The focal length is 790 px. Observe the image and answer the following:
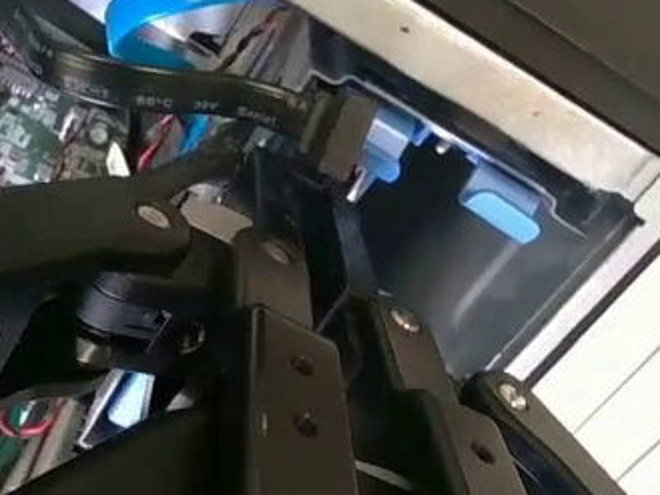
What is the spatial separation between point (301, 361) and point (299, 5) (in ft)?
0.220

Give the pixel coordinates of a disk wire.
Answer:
(327, 125)

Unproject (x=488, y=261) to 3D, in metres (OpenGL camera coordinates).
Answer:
(0.040, -0.004, -0.207)

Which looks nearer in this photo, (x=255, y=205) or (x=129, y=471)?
(x=129, y=471)

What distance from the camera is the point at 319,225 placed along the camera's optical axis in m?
0.142

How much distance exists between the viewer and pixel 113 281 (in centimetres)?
9.7

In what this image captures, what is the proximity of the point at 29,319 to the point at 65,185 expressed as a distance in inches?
0.80

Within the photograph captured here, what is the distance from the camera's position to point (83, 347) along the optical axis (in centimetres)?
9.8

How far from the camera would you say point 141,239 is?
100mm

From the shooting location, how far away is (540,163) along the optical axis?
0.529 feet

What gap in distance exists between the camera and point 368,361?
11.2 cm

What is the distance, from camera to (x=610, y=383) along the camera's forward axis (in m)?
0.390

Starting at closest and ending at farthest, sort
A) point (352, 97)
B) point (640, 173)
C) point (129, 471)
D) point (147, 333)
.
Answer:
point (129, 471) < point (147, 333) < point (352, 97) < point (640, 173)

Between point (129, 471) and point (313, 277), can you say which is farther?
point (313, 277)

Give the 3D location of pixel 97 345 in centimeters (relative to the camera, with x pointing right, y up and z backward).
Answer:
(-3.0, -1.3, -9.9)

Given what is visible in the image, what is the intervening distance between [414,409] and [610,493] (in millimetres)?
29

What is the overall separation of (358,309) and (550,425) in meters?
0.032

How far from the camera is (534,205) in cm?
16.3
